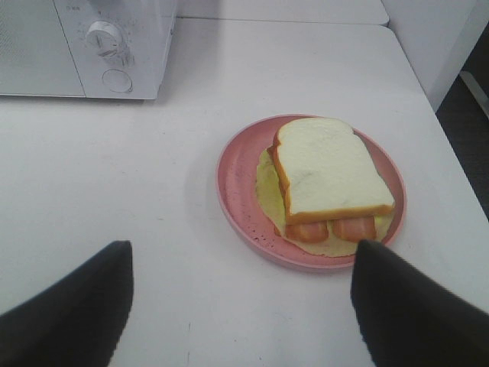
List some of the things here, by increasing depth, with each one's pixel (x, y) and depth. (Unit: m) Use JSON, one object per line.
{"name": "white bread slice", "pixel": [325, 171], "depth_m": 0.397}
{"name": "yellow tortilla", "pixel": [269, 196], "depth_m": 0.410}
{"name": "pink plate", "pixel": [238, 161], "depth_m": 0.454}

